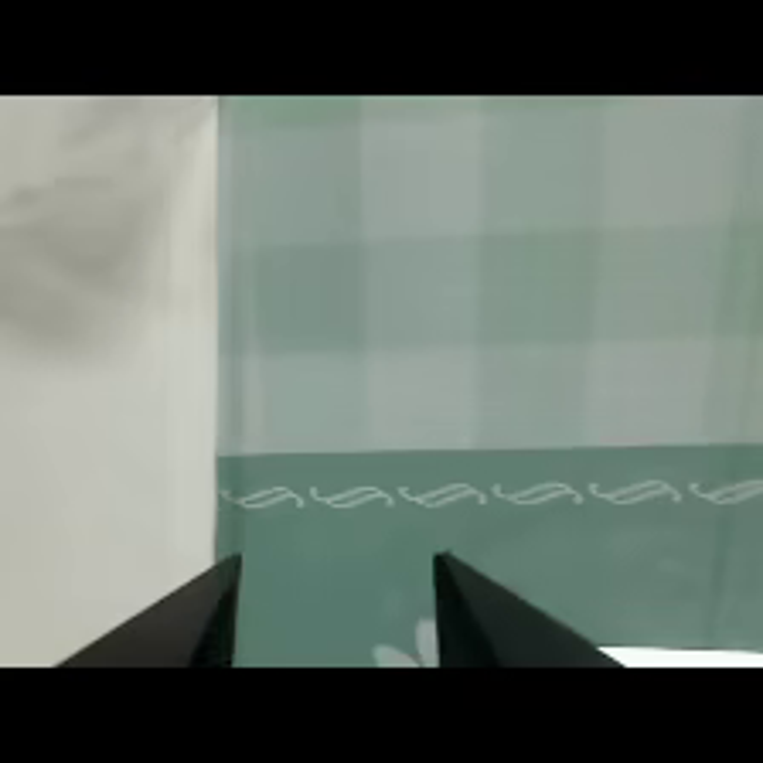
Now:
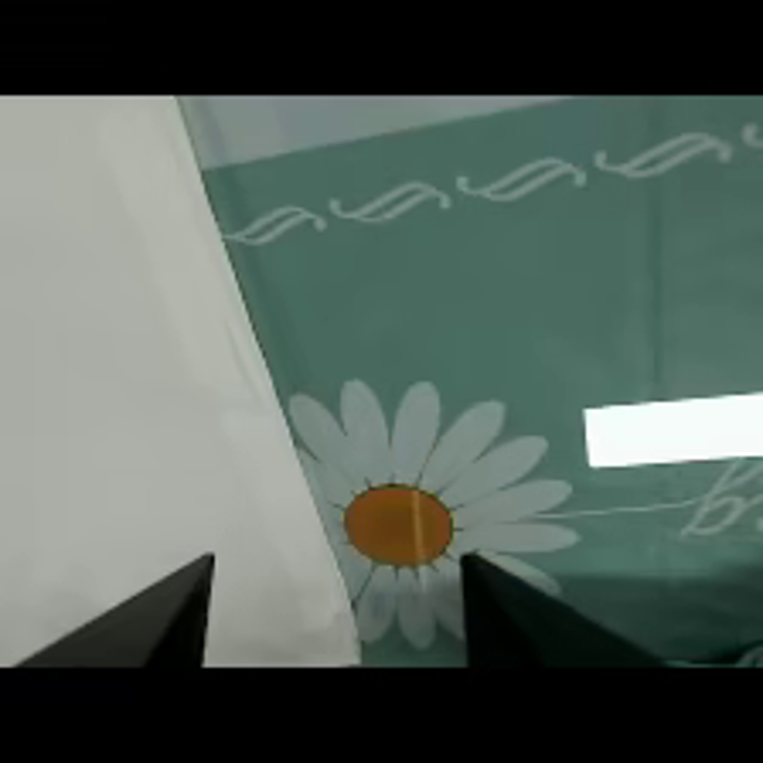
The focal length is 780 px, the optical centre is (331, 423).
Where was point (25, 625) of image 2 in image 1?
out of view
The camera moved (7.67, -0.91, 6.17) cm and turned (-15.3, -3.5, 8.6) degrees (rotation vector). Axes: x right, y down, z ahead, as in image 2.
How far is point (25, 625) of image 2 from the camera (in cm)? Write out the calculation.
Match in image 1: out of view, so can't triangulate
Depth by eye ≈ 36.2 cm
